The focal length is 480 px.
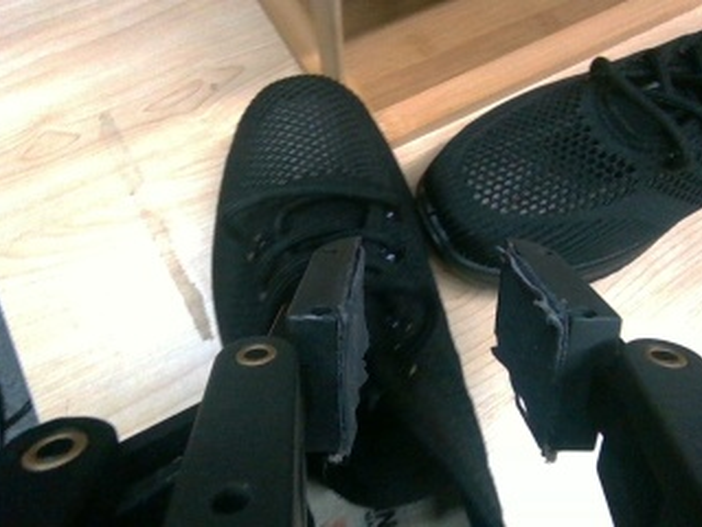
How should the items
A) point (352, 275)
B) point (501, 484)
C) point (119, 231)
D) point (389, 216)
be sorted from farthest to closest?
point (119, 231), point (501, 484), point (389, 216), point (352, 275)

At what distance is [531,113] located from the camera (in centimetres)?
20.6

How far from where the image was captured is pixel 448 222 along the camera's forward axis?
200 millimetres

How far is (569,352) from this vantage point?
0.246 ft

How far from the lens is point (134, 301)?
0.805 feet

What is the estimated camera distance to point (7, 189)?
271mm

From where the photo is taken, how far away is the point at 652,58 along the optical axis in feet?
0.623

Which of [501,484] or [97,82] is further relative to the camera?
[97,82]

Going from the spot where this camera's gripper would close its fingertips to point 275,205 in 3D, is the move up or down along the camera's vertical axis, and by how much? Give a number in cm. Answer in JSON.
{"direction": "up", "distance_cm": 3.0}

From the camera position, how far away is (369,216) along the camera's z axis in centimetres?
18.1

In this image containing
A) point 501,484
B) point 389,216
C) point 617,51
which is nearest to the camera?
point 389,216

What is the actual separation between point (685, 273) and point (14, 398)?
106.9 cm

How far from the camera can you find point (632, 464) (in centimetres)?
6.2

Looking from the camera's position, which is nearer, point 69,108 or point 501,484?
point 501,484

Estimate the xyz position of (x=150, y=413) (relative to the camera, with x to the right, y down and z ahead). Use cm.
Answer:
(-9.2, 6.9, 22.6)

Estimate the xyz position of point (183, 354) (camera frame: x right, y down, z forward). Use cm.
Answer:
(-8.0, 4.4, 23.5)

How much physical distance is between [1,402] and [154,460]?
1.070 meters

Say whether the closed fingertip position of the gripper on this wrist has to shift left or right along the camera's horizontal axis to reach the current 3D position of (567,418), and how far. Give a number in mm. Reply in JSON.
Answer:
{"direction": "right", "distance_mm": 18}

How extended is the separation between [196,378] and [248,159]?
10.6 cm

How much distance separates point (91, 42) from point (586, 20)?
30.9cm

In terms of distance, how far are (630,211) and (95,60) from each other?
311 mm

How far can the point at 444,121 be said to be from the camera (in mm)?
269

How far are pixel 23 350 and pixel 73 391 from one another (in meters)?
0.034

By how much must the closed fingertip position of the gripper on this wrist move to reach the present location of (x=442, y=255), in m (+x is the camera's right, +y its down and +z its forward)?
(0.022, -0.011, 0.096)

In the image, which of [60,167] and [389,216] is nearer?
[389,216]

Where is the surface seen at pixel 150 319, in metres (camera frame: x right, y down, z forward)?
(-0.098, 0.027, 0.242)

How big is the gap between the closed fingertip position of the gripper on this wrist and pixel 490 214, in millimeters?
95
